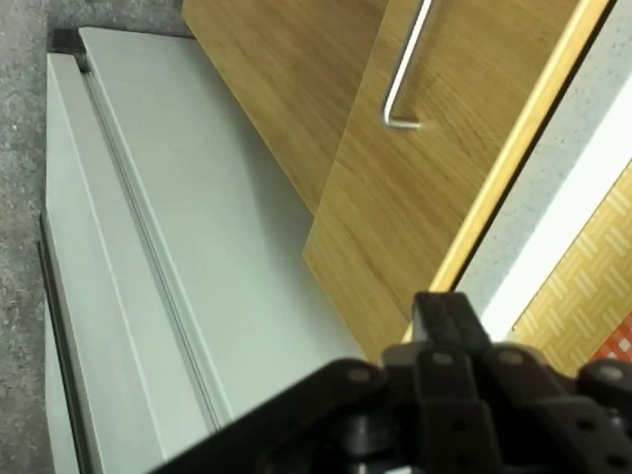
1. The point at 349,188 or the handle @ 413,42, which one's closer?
The handle @ 413,42 is in front.
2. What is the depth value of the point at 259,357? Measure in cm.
Approximately 52.8 centimetres.
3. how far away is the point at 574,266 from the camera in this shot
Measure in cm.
The camera is 34.1 centimetres from the point at 574,266.
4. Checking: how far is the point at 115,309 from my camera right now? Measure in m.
That's 0.570 metres.
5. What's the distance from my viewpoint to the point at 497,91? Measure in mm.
Its depth is about 333 millimetres.
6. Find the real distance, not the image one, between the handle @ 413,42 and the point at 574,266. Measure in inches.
I get 6.3 inches.
